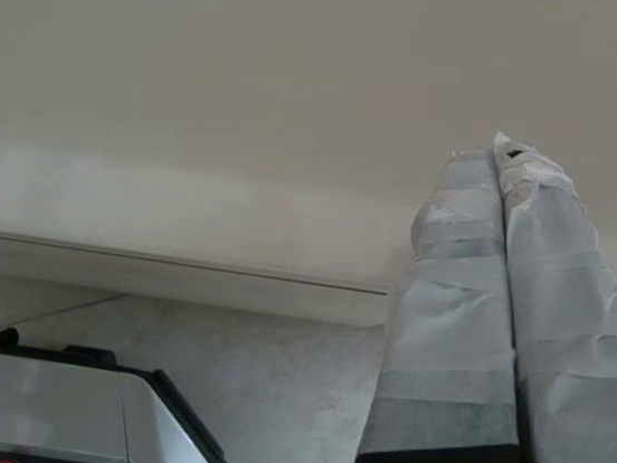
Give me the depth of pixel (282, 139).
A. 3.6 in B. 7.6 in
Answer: B.
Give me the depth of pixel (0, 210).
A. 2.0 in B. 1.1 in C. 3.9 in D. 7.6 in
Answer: D.
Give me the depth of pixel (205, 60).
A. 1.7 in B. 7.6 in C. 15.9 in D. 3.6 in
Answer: B.
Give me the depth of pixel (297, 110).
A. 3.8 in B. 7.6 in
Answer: B.
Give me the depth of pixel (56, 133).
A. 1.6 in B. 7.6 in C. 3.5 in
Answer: B.
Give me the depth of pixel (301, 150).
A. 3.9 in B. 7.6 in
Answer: B.
